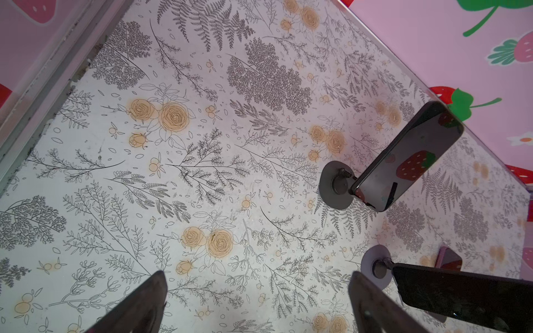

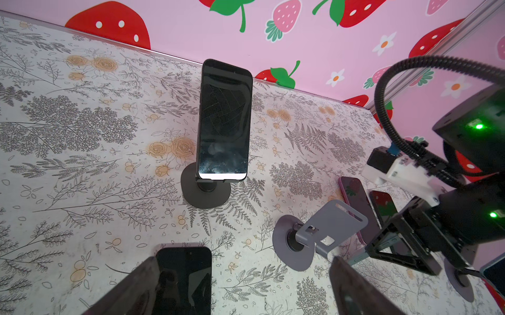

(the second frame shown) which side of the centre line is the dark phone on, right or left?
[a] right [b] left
[a]
